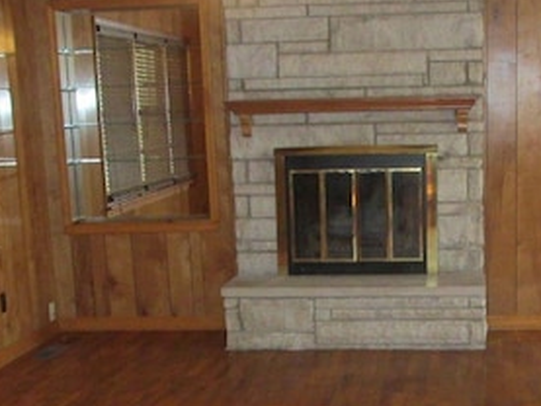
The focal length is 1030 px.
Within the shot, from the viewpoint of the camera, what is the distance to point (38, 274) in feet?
21.2

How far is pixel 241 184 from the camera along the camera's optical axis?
247 inches

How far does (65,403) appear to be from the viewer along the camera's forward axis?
201 inches

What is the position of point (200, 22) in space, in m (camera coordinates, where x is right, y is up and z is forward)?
(-0.41, 1.07, 6.34)

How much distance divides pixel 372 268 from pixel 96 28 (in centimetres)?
228

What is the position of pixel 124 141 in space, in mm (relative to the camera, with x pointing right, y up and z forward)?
(-946, 392, 6908)

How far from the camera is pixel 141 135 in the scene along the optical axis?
7094 millimetres

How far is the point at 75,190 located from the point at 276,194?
4.33 feet

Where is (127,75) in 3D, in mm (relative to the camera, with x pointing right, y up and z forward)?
(-924, 828, 6981)

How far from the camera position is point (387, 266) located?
609cm

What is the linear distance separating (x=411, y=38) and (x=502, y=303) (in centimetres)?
168

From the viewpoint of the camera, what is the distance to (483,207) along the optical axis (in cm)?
605

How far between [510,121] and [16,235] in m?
2.98

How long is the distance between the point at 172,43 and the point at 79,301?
1854 mm

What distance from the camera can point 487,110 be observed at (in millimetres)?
6052

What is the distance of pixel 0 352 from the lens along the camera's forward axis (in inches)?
232

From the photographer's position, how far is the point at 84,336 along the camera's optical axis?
6.51 meters

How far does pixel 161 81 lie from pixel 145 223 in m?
1.17
